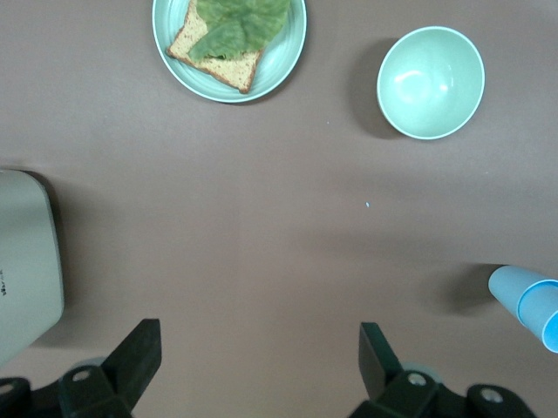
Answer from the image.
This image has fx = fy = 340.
Prompt: How much up-down offset separates the pale green bowl at column 431, row 77 from the TCP's approach line in the tool frame in inches?
Response: up 8.6

Prompt: What distance along the pointing axis separates the jaws from the plate at column 282, row 54 in inches? Number only.
Response: 12.4

Prompt: Compute the up-down displacement of the plate at column 282, row 54 from the gripper's pointing axis in the end effector's frame. Measure in inches.
Response: up 9.9

Prompt: The plate at column 282, row 54, relative to the gripper: left side or right side?
Response: right

Prompt: Along the tool's pointing axis, how far past the tip is the pale green bowl at column 431, row 77 in inches? Number only.
Response: 12.3

Prompt: lateral offset of the pale green bowl at column 431, row 77 from the end effector's fingertips. Measure in inches.
Response: right 8.4

